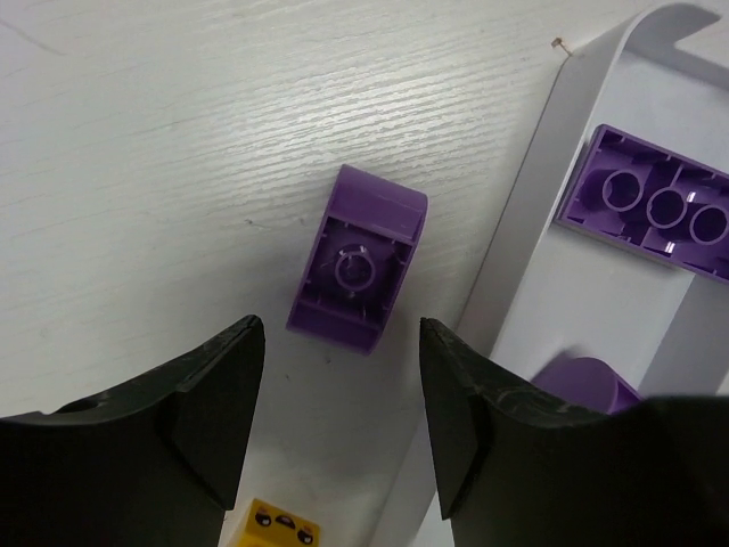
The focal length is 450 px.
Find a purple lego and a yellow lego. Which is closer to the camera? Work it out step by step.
Purple lego: at (373, 221), depth ≈ 14.3 cm
Yellow lego: at (271, 527), depth ≈ 18.0 cm
Depths: 14.3 < 18.0
Closer to the camera: purple lego
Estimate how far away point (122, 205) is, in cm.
16.2
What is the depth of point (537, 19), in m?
0.152
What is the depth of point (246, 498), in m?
0.188
